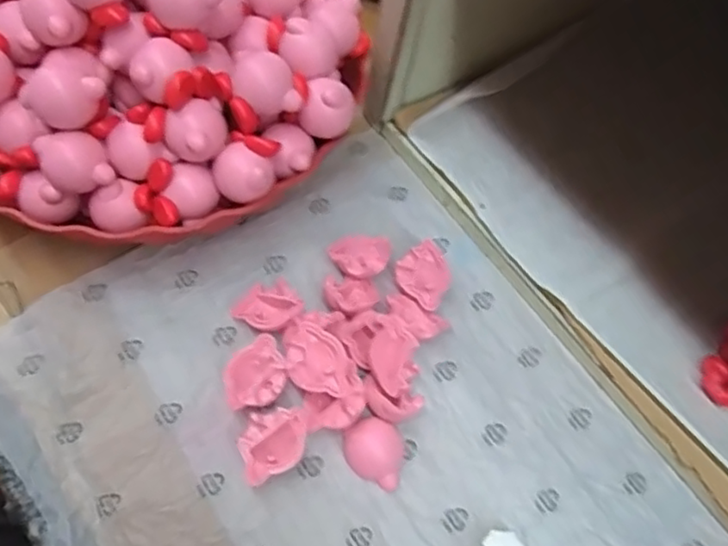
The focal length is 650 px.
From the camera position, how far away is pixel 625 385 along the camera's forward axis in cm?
32.4

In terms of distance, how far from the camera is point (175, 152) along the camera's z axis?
0.305 meters

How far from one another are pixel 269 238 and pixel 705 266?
0.239 meters

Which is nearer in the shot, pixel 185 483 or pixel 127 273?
pixel 185 483

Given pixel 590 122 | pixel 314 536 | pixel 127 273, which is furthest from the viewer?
pixel 590 122

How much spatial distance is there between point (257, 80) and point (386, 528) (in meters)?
0.211

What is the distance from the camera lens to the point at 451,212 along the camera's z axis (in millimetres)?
372

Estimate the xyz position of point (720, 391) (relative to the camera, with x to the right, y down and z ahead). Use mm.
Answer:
(174, 58, 319)

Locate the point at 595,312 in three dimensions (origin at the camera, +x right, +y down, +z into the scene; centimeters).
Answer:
(11.9, 2.0, 33.4)

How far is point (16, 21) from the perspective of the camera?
30.7 centimetres

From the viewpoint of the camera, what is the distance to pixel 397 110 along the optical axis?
377mm

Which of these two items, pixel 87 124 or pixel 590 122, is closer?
pixel 87 124

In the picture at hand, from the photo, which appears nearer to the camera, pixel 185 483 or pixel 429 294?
pixel 185 483

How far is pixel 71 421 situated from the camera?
0.298m

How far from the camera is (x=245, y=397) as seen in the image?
29.9cm

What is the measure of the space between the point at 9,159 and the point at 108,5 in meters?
0.088

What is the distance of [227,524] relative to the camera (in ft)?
0.937

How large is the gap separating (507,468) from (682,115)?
0.247 meters

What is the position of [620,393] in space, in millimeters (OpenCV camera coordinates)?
(129, 61, 328)

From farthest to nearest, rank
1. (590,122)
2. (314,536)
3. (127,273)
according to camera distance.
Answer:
(590,122) > (127,273) > (314,536)

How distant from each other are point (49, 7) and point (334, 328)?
19.5 centimetres

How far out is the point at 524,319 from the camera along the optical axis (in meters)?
0.348

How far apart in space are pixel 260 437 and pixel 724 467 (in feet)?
0.719
